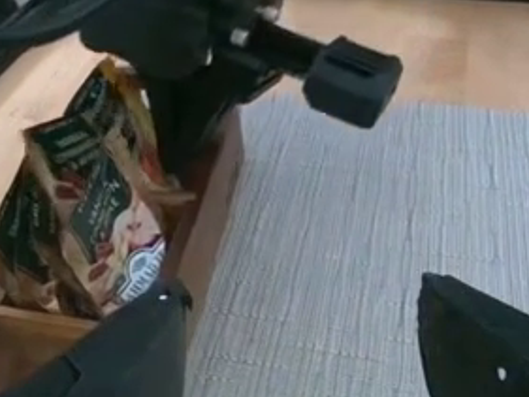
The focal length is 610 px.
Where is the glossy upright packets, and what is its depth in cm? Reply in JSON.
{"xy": [87, 209], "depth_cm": 24.0}
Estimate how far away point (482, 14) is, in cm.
48.0
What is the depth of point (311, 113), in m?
0.41
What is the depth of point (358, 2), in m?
0.51
